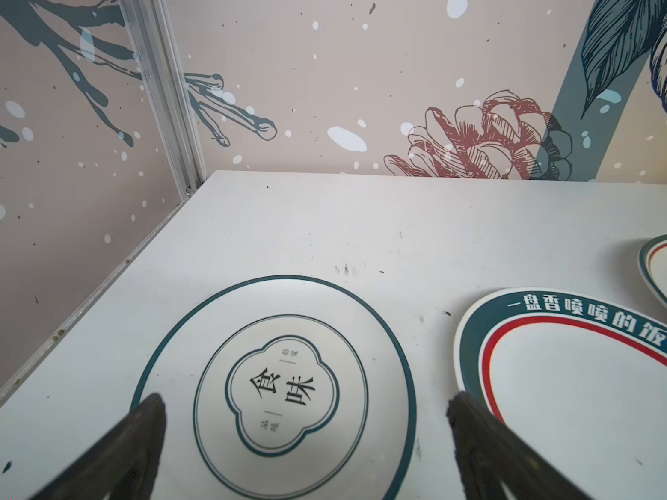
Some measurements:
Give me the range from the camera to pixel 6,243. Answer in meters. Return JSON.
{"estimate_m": 0.232}
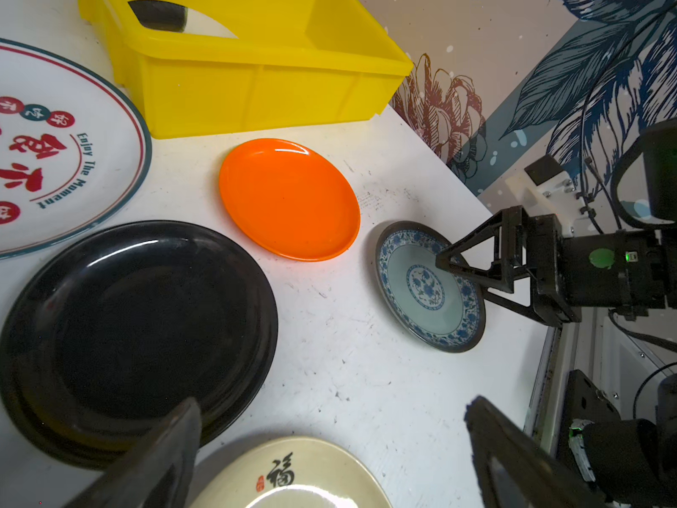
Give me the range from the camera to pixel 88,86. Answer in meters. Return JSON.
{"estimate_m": 0.244}
